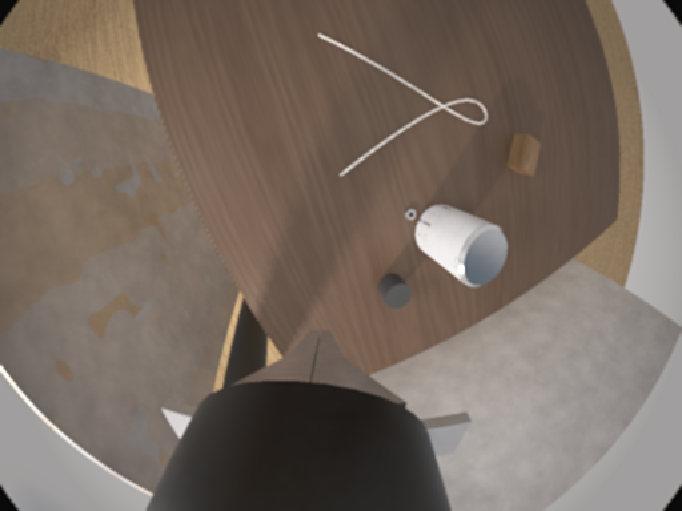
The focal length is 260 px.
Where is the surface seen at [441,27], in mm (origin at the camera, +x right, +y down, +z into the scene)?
(139, -316, 233)

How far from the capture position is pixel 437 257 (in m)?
0.292

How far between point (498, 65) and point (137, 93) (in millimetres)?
959

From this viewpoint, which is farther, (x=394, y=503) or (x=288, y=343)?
(x=288, y=343)

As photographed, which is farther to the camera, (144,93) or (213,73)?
(144,93)

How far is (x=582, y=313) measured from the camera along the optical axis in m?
0.540

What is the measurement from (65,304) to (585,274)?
4.592ft

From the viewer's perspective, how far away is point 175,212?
65.8cm

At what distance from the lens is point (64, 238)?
9.25 inches

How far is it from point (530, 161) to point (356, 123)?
27.5 cm

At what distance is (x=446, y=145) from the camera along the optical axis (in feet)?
0.992

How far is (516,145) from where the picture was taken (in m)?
0.310

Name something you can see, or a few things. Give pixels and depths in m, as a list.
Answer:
- block (524,155): 0.295 m
- can (462,244): 0.240 m
- cylinder (394,290): 0.329 m

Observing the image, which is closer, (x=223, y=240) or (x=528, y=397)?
(x=223, y=240)

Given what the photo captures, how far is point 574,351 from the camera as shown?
461 mm

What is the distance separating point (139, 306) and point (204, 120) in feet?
1.261

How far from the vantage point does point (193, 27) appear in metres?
0.183

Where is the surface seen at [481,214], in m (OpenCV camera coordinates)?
(0.219, -0.063, 0.353)
